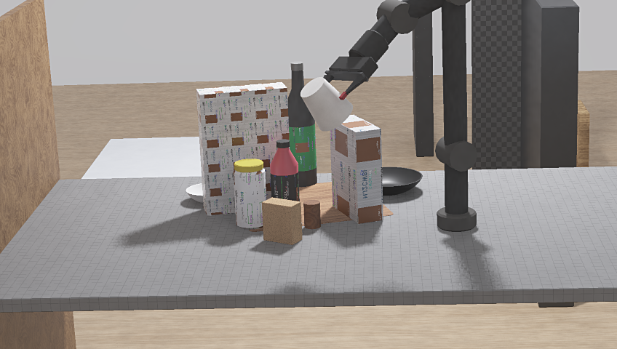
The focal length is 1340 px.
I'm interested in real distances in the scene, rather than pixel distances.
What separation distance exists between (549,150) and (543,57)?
0.289 metres

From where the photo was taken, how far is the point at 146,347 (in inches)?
158.01

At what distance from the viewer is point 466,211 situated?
9.580 ft

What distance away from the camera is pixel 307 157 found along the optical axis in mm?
3257

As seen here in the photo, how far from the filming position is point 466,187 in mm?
2905

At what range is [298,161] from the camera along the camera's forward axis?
10.685 ft

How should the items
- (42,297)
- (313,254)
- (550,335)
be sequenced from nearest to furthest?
(42,297) → (313,254) → (550,335)

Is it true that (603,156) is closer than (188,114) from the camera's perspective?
Yes

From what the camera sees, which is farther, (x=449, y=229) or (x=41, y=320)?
(x=41, y=320)

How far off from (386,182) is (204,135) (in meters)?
0.495

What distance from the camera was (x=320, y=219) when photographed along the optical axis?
296.8cm

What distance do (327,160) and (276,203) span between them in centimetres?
308.6

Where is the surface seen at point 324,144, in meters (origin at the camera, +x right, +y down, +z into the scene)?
(0.072, -0.140, 6.216)

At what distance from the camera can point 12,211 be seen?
2.988 m

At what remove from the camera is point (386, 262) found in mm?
2741

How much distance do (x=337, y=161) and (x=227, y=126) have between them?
263 mm

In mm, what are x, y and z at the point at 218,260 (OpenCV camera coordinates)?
(-186, 179, 2788)

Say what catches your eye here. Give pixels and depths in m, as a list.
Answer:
- bottle (284,173): 2.992 m
